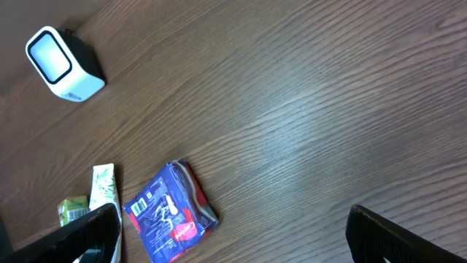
Prompt: Give me the side offset to the purple pack at [169, 212], measured from the fingertips. Answer in centimeters. Round it.
Response: I'd say 10 centimeters to the left.

Prompt: How far is the purple pack at [169, 212] in front of your fingers, counting only the gripper's forward direction, in centimeters? Round it.
Response: 20 centimeters in the pointing direction.

